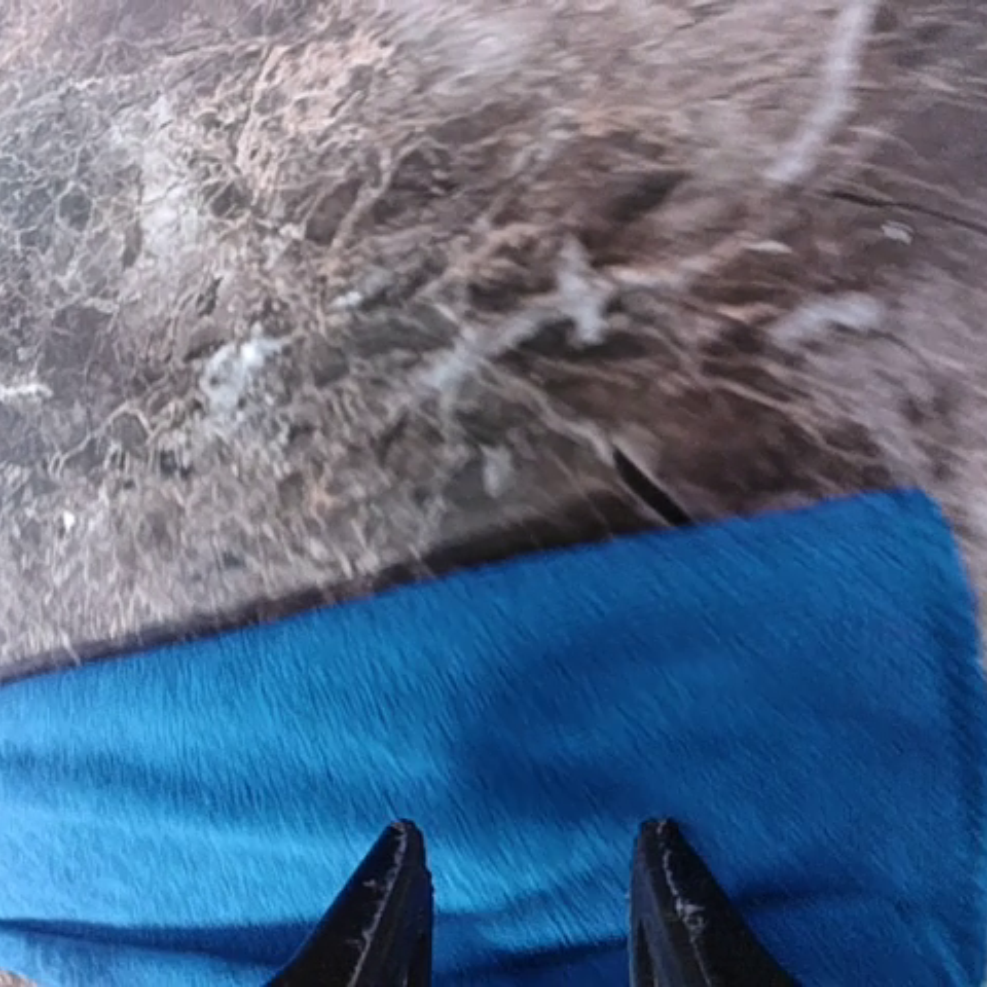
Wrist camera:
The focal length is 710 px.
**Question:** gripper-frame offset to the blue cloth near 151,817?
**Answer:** Left by 8.2 cm / down by 3.0 cm / forward by 2.2 cm.

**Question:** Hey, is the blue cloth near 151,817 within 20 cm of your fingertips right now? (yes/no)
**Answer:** Yes.

